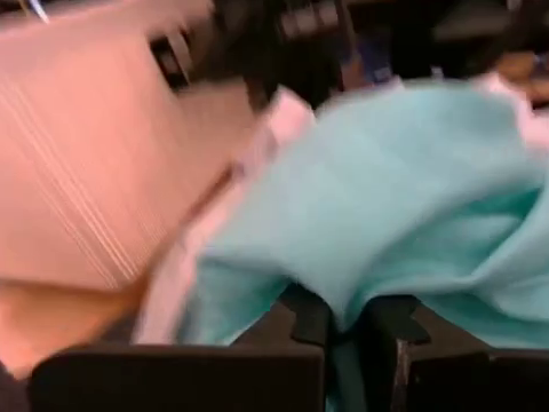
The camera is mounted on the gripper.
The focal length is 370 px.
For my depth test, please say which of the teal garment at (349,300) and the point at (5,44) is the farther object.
the point at (5,44)
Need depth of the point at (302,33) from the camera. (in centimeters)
around 28.1 cm
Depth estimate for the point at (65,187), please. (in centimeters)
around 25.7 cm
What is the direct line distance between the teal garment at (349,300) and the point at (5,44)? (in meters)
around 0.256 m
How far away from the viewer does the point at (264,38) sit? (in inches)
around 11.3 in
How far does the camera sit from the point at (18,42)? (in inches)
around 9.1 in
